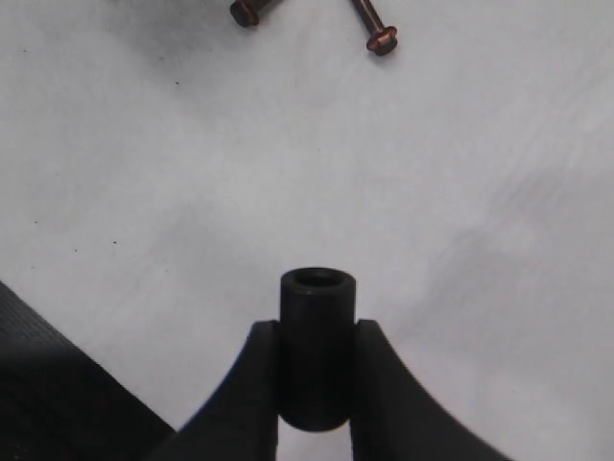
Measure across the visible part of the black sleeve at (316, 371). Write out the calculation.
True size ≈ 3.8 cm
Opposite edges: (316, 268), (316, 431)
Size in pixels = 431 - 268 = 163 px
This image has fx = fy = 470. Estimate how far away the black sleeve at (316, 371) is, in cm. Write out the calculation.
Distance = focal length * true size / size in pixels = 470 * 3.8 / 163 = 11.0 cm
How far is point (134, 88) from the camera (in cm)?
29.8
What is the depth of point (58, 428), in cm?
27.7
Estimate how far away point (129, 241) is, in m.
0.291
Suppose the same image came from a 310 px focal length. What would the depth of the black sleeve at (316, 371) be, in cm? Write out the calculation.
Distance = focal length * true size / size in pixels = 310 * 3.8 / 163 = 7.2 cm
